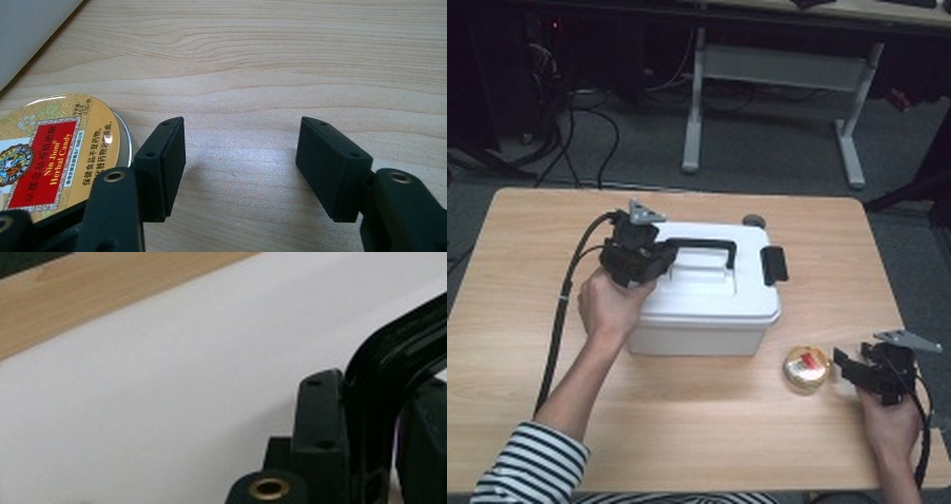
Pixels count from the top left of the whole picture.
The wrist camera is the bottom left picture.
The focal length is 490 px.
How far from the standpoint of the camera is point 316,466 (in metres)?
0.076

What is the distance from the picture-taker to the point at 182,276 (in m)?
0.375

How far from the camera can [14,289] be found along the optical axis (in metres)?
0.384

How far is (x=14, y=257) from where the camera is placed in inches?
54.02

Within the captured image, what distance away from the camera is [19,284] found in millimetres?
386

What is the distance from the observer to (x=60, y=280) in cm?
38.5

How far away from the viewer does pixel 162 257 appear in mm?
389

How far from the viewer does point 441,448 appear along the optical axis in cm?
7.2
